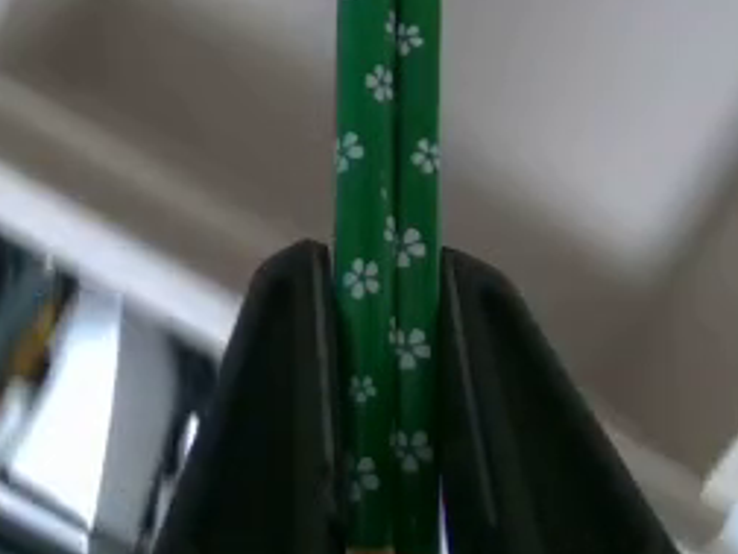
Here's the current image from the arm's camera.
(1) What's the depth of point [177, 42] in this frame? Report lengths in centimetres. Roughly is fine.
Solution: 46 cm
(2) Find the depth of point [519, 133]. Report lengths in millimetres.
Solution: 492 mm
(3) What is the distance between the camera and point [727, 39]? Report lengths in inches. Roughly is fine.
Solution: 19 in
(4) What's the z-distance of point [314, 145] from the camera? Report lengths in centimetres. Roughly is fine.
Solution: 48 cm
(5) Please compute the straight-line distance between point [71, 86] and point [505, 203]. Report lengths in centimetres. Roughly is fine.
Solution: 22 cm
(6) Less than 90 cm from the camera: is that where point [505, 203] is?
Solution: Yep
